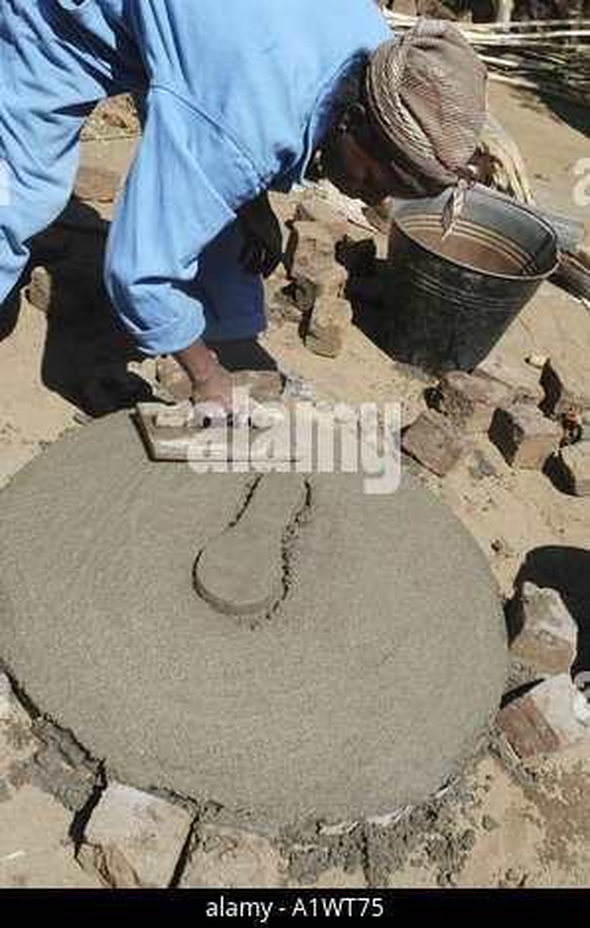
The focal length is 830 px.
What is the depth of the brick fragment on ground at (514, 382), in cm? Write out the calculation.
Opposite edges: (482, 361), (541, 401)
Actual size ~ 29.6 cm
Size in pixels = sqrt((541 - 482)**2 + (401 - 361)**2) = 71 px
Depth = focal length * actual size / size in pixels = 830 * 29.6 / 71 = 346.0 cm
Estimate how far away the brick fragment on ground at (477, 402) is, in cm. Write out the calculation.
Opposite edges: (436, 385), (489, 426)
Actual size ~ 26.1 cm
Size in pixels = sqrt((489 - 436)**2 + (426 - 385)**2) = 67 px
Depth = focal length * actual size / size in pixels = 830 * 26.1 / 67 = 323.3 cm
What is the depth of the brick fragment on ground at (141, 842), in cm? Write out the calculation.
Opposite edges: (148, 793), (115, 888)
Actual size ~ 21.0 cm
Size in pixels = sqrt((148 - 115)**2 + (888 - 793)**2) = 101 px
Depth = focal length * actual size / size in pixels = 830 * 21.0 / 101 = 172.6 cm
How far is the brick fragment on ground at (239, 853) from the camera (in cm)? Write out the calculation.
Opposite edges: (187, 855), (283, 870)
Actual size ~ 20.4 cm
Size in pixels = sqrt((283 - 187)**2 + (870 - 855)**2) = 97 px
Depth = focal length * actual size / size in pixels = 830 * 20.4 / 97 = 174.6 cm
